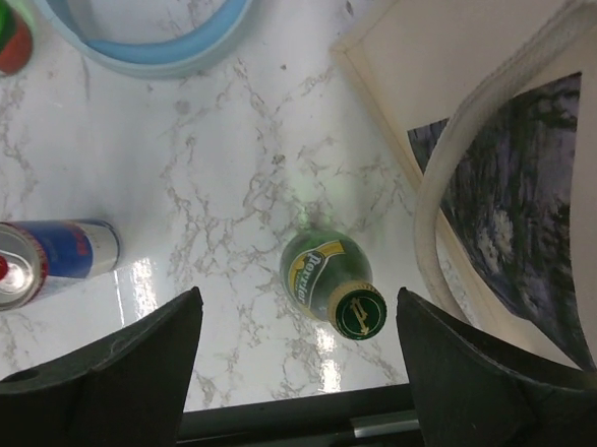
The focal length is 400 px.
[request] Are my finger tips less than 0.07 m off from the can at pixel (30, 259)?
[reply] No.
